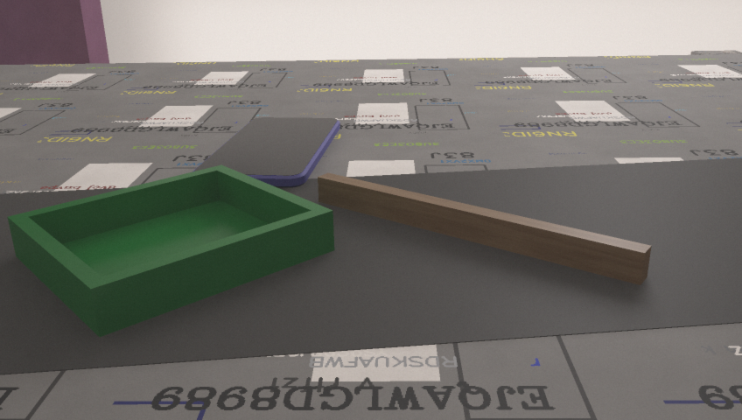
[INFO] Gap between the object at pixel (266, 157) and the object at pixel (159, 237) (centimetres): 2.1
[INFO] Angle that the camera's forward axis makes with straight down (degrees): 69
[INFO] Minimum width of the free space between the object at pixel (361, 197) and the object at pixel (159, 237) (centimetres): 3.8
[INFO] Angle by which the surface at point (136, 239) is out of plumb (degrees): 90
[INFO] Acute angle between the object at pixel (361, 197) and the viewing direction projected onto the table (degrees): 53
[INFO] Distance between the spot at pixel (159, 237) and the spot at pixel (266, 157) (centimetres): 13.1
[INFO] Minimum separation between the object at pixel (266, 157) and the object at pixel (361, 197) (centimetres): 2.9
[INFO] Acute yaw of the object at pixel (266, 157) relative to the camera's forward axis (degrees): 7
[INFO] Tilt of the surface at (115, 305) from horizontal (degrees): 90
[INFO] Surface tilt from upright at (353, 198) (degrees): 0
